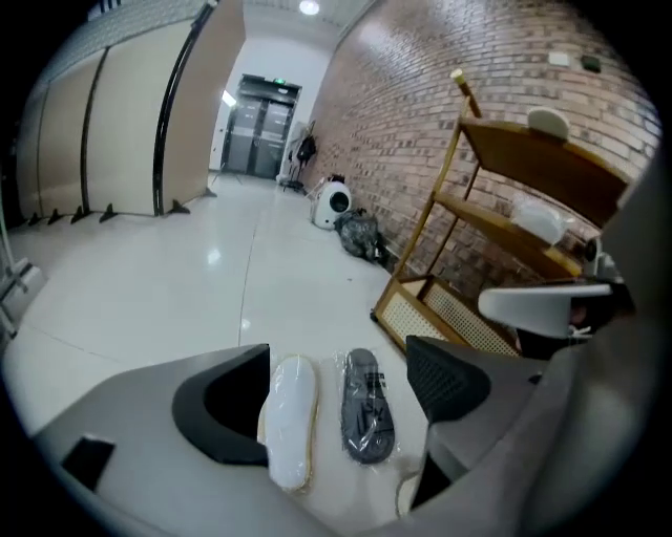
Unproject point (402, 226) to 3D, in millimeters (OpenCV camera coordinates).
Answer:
(391, -235, 893)

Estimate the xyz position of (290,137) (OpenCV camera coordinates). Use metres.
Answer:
(-1.357, -3.705, 3.776)

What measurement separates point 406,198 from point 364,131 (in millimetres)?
989

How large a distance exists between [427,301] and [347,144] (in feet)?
6.020

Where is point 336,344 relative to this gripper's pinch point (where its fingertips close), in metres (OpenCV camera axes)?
(-0.010, 0.172, 0.312)

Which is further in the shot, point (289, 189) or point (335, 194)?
point (289, 189)

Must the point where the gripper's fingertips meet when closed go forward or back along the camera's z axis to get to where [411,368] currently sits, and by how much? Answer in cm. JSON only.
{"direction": "back", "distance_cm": 3.4}

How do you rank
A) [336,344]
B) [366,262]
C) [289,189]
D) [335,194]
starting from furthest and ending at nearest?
[289,189] → [335,194] → [366,262] → [336,344]

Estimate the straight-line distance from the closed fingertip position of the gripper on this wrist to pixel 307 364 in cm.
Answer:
30.4

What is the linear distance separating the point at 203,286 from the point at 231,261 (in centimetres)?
18.1

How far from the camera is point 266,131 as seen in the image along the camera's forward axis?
3618 millimetres

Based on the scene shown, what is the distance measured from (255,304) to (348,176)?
1530mm

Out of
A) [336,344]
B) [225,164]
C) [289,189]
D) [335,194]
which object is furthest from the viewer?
[225,164]

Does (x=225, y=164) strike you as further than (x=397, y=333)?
Yes

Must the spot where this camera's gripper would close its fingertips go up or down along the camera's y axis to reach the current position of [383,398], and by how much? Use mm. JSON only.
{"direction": "down", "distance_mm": 236}

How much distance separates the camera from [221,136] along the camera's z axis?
301.9 cm

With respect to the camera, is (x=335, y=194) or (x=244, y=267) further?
(x=335, y=194)

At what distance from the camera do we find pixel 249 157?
3.867 metres

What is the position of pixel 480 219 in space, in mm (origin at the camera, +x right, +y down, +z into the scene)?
(304, -97, 263)

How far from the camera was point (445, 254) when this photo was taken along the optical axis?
650mm

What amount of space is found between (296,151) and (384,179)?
7.860 feet

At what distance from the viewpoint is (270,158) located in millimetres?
4122

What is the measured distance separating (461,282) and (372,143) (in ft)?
4.259

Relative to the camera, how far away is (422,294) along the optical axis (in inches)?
25.28

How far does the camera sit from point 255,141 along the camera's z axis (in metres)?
3.667

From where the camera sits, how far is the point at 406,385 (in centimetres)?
34.7

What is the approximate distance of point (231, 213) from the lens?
106.8 cm
